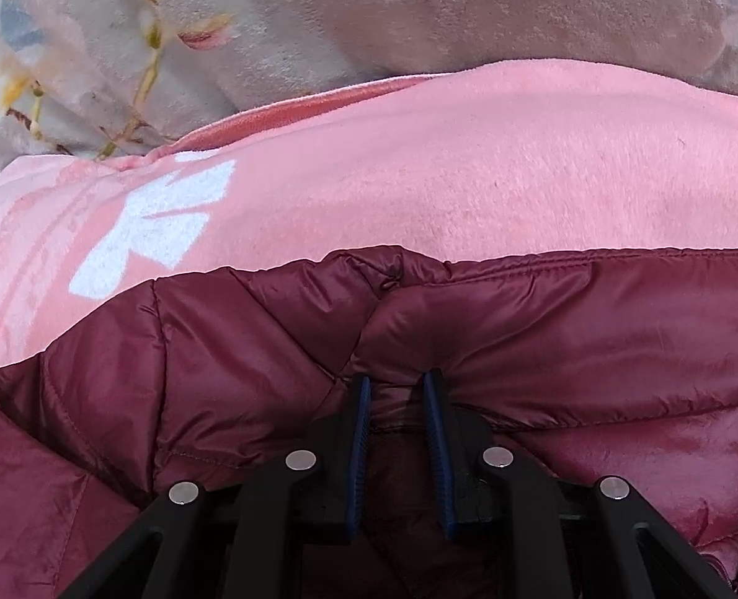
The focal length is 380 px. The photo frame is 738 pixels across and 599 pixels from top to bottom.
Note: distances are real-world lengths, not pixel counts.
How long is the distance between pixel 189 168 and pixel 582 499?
9.88 inches

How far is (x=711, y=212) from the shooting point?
0.353ft

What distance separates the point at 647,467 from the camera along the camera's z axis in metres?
0.07

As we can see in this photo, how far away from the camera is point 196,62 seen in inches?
7.83

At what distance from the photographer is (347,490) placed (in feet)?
0.23

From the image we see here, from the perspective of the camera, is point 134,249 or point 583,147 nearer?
point 583,147

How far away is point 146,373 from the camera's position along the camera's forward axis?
0.357ft

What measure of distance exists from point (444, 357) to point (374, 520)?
5.0cm

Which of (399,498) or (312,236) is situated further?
(312,236)

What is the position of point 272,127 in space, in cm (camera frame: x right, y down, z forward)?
(-6.3, -11.0, 22.4)

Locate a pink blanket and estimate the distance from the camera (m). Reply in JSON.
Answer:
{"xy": [486, 174], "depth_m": 0.143}

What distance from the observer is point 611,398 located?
3.30 inches

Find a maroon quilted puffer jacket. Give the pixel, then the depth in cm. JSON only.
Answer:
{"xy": [579, 329], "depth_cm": 9.3}

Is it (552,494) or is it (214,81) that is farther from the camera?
(214,81)

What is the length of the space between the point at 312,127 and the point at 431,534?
8.08 inches

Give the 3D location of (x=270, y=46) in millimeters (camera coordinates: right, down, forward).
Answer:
(-63, -153, 191)

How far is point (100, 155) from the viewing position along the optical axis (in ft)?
0.92

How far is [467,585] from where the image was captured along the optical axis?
0.07 m

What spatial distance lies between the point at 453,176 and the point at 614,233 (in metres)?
0.07
